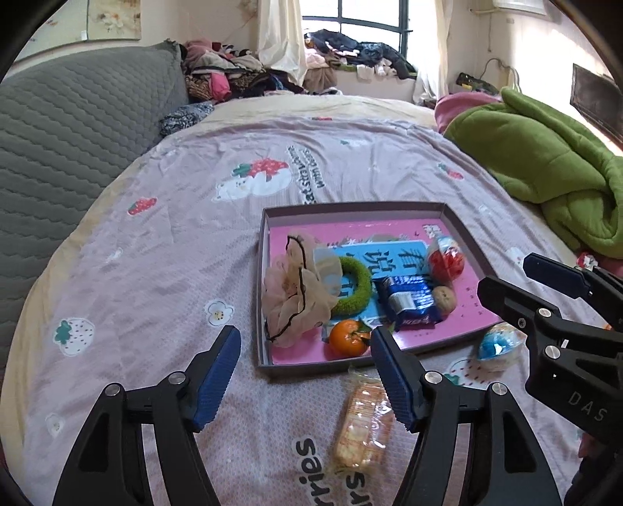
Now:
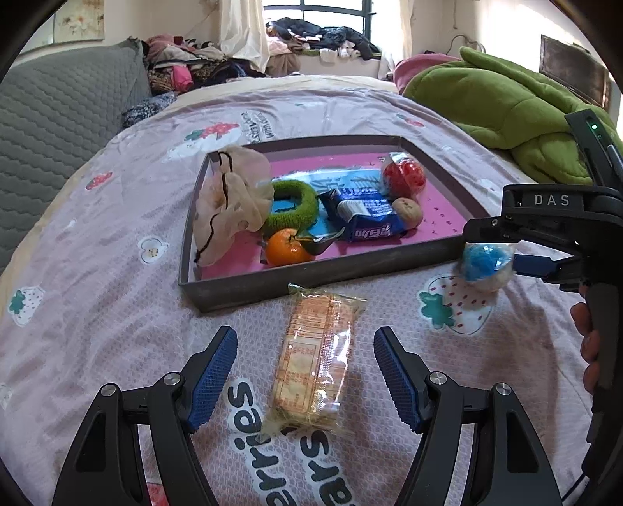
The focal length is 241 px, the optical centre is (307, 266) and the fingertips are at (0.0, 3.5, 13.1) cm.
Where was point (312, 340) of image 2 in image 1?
[366, 418]
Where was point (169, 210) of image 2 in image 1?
[230, 270]
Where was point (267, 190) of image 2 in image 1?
[336, 288]
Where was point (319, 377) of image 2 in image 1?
[370, 443]
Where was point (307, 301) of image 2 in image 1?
[363, 388]
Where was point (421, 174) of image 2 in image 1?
[461, 264]
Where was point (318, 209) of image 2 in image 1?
[371, 292]
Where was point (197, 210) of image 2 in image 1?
[266, 286]
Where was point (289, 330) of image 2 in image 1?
[350, 409]
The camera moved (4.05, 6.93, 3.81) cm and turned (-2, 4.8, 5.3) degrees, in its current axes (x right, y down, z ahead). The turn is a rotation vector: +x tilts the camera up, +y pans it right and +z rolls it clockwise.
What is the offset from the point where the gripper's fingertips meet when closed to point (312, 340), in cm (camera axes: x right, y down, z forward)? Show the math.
Match in image 1: (366, 418)
Lens distortion: too large to triangulate
Depth ≈ 12.9 cm
Right of the camera = (x − centre x) × depth ÷ focal length = (312 − 307) × 12.9 ÷ 241 = 0.3 cm
Down from the camera = (y − centre y) × depth ÷ focal length = (340 − 266) × 12.9 ÷ 241 = 4.0 cm
From the fingertips = (right, down, depth) − fingertips = (0.3, 4.0, 12.9) − (0.0, 3.5, 13.1) = (0.3, 0.5, -0.2) cm
Between the fingers? yes
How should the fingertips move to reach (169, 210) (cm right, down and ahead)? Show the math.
Match in image 1: (230, 270)
Lens distortion: too large to triangulate
Depth ≈ 24.5 cm
Right of the camera ≈ -16.3 cm
Down from the camera ≈ -6.7 cm
From the fingertips = (right, down, depth) − fingertips = (-16.3, -6.7, 24.5) − (0.0, 3.5, 13.1) = (-16.3, -10.2, 11.4) cm
Between the fingers? no
